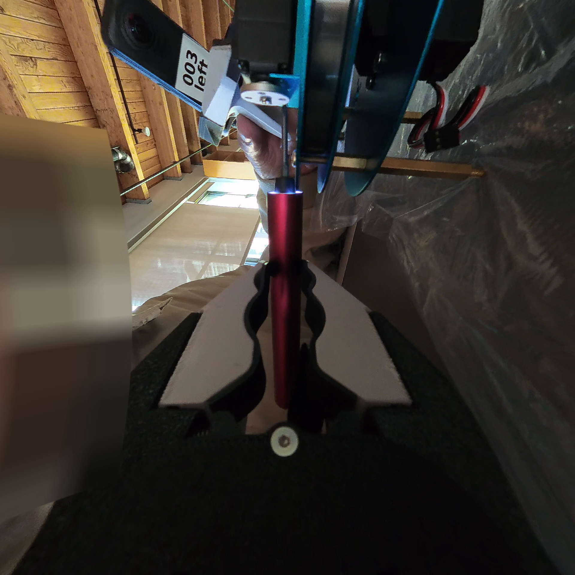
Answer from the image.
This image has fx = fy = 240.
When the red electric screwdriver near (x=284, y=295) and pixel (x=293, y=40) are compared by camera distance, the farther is the red electric screwdriver near (x=284, y=295).
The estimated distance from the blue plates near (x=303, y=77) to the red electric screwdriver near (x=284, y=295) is 10.3 cm.
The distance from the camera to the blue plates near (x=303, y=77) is 7.1 cm.
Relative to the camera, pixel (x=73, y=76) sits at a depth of 267.6 cm.
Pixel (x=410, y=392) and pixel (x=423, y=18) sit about 9.9 cm from each other.
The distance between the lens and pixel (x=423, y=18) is 6.3 cm.
